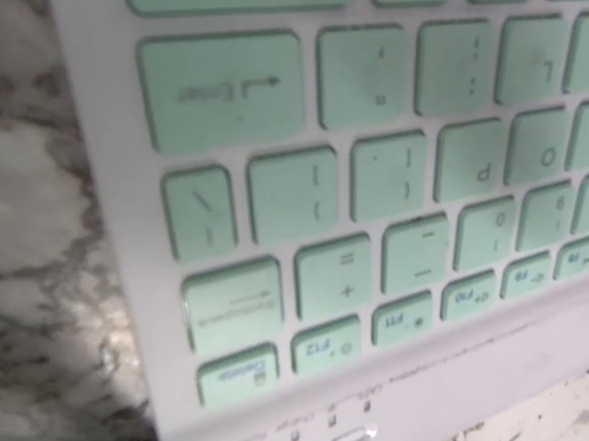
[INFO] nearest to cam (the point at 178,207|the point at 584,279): point at 178,207
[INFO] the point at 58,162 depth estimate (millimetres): 74
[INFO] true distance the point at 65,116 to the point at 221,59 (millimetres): 21
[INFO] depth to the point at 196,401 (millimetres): 98
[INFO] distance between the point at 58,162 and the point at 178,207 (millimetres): 16
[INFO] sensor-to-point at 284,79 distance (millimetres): 74
